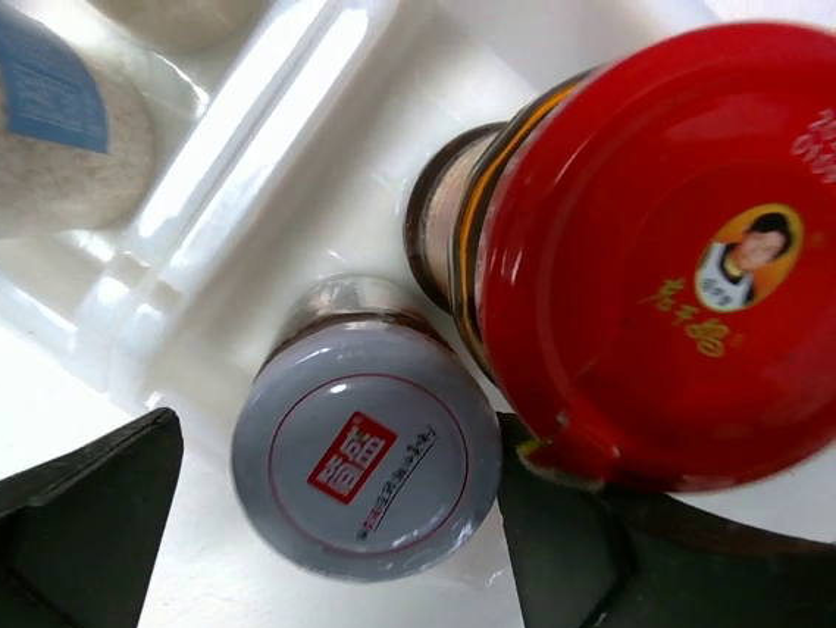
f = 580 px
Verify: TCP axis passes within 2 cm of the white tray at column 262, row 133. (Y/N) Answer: N
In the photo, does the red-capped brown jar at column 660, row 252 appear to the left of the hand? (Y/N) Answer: N
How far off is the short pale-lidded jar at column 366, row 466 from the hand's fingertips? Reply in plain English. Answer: Around 3.3 cm to the short pale-lidded jar at column 366, row 466.
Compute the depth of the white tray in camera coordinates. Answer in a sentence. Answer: It's 13.1 cm away.
